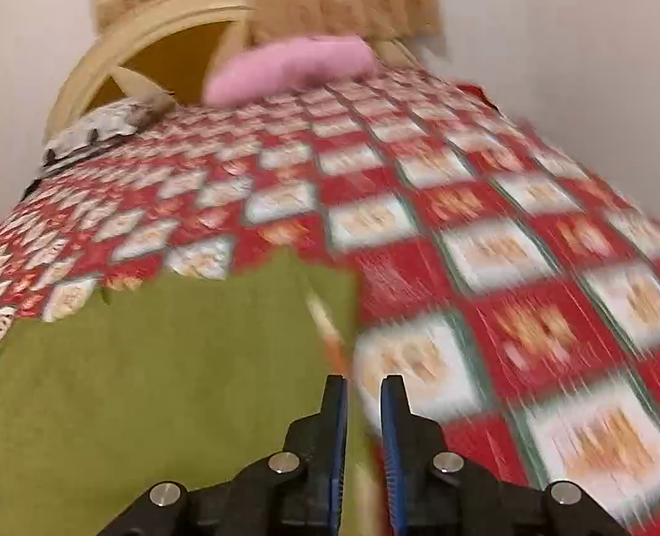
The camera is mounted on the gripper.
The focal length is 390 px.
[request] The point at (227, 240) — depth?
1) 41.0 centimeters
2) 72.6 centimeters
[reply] 1)
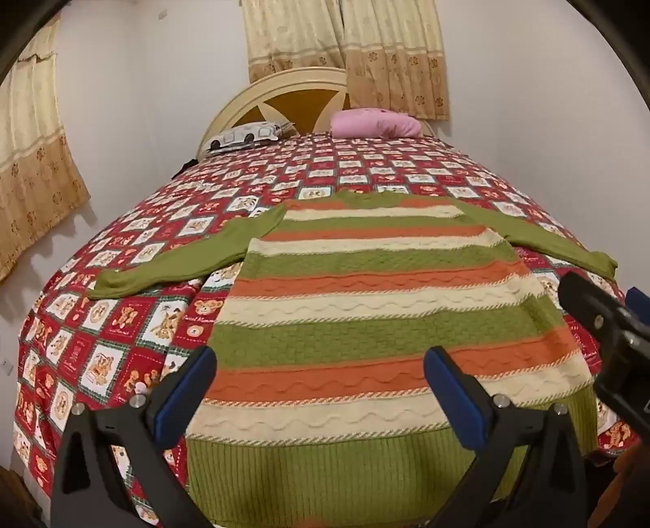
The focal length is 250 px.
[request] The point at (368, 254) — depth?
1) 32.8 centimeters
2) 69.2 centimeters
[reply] 1)
